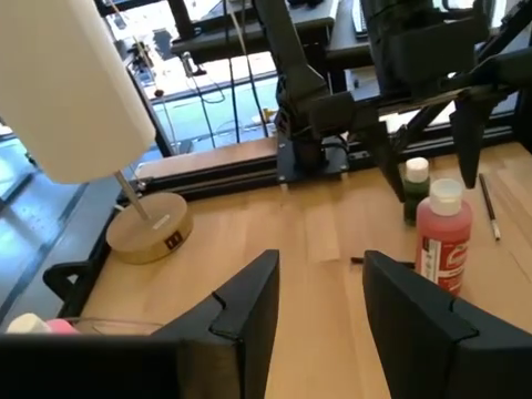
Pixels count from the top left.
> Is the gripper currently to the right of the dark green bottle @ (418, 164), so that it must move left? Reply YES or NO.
NO.
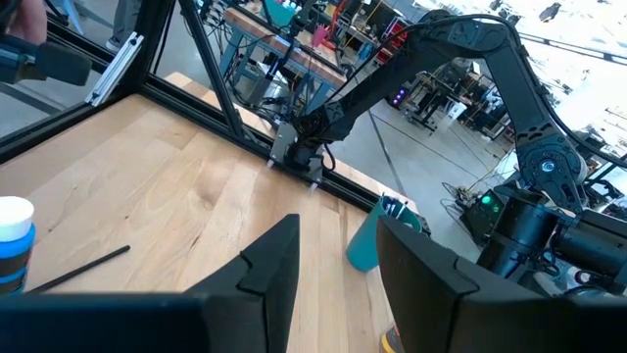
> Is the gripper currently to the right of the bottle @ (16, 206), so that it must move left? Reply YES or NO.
YES.
